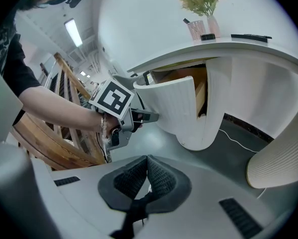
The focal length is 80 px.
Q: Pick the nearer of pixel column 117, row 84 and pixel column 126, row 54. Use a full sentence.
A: Of the two, pixel column 117, row 84 and pixel column 126, row 54, the one nearest the camera is pixel column 117, row 84.
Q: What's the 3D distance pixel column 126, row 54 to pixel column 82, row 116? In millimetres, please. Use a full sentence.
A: The direct distance between pixel column 126, row 54 and pixel column 82, row 116 works out to 1792 mm.
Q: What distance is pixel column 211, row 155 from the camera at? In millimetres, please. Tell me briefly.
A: The depth at pixel column 211, row 155 is 519 mm.
